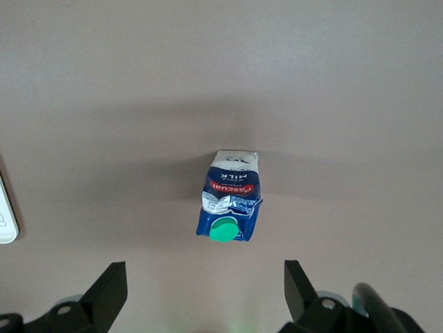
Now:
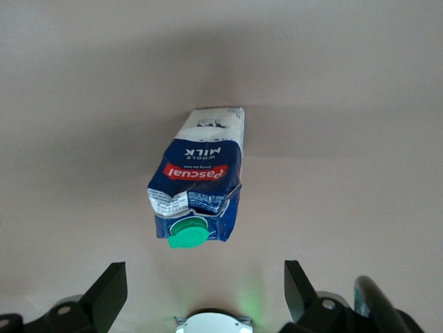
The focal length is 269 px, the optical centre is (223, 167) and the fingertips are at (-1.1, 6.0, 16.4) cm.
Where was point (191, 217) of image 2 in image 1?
[228, 217]
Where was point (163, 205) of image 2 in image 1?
[212, 204]
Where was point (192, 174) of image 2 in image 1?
[228, 188]
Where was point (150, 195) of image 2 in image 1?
[204, 196]
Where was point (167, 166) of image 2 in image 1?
[211, 182]
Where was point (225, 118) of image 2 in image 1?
[246, 157]
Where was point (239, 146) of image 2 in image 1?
[258, 176]
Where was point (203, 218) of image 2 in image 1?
[236, 219]
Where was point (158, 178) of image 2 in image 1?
[208, 186]
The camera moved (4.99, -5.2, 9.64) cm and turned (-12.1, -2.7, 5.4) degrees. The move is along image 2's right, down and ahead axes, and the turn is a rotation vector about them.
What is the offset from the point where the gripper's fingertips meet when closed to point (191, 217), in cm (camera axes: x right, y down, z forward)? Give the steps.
In image 1: (228, 217)
Lens distortion: small
Without the rotation = (228, 217) rotated by (12.1, 2.7, -5.4) degrees = (243, 158)
Disparity in y = 158 - 217 = -59 px
Pixels from centre = 158 - 167 = -9 px
Depth = (focal length × move down - pixels from centre × move ahead) / disparity = (269 × (-5.2) - (-9) × 9.64) / (-59) = (-1398.8 - (-86.76)) / (-59) = -1312.04 / (-59) = 22.2 cm
Right of the camera = (x - centre x) × depth / focal length = (191 - 223) × 22.2 / 269 = -2.6 cm
Down from the camera = (y - centre y) × depth / focal length = (217 - 167) × 22.2 / 269 = 4.1 cm
From the fingertips = (right, down, depth) - fingertips = (-2.6, 4.1, 22.2) - (-1.1, 6.0, 16.4) = (-1.5, -1.9, 5.8) cm
Between the fingers? no
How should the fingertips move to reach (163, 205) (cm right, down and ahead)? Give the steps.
In image 1: (212, 204)
Lens distortion: small
Without the rotation = (212, 204) rotated by (12.1, 2.7, -5.4) degrees = (226, 147)
Disparity in x = 226 - 163 = 63 px
Pixels from centre = 226 - 223 = 3 px
Depth = (focal length × move right - pixels from centre × move ahead) / disparity = (269 × 4.99 - 3 × 9.64) / 63 = (1342.31 - 28.92) / 63 = 1313.39 / 63 = 20.8 cm
Right of the camera = (x - centre x) × depth / focal length = (163 - 223) × 20.8 / 269 = -4.6 cm
Down from the camera = (y - centre y) × depth / focal length = (205 - 167) × 20.8 / 269 = 2.9 cm
From the fingertips = (right, down, depth) - fingertips = (-4.6, 2.9, 20.8) - (-1.1, 6.0, 16.4) = (-3.5, -3.1, 4.4) cm
Between the fingers? no
